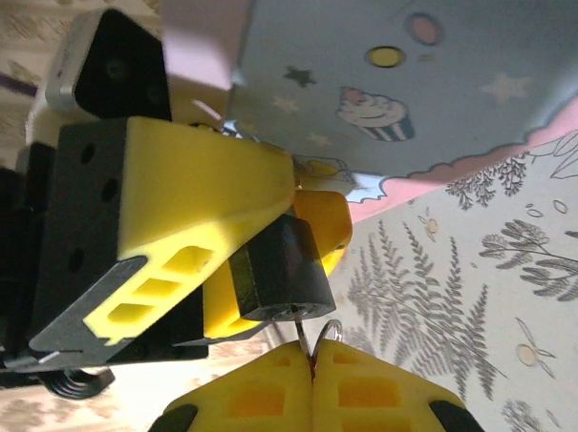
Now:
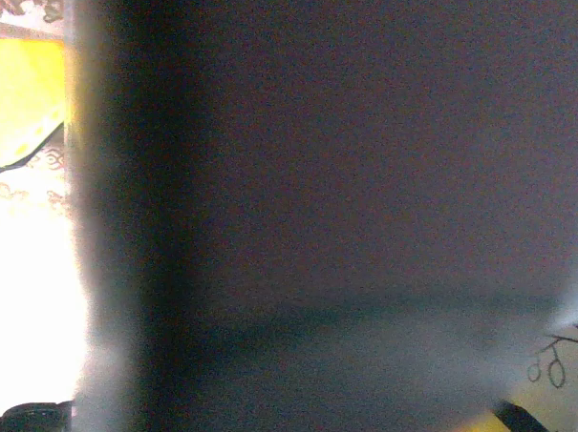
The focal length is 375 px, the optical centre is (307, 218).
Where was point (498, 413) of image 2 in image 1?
on the gripper
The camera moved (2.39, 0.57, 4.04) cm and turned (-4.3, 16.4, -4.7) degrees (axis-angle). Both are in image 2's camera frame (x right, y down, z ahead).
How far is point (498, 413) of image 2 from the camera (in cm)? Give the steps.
In image 1: it moves with the camera, so can't triangulate
Depth ≈ 6.0 cm
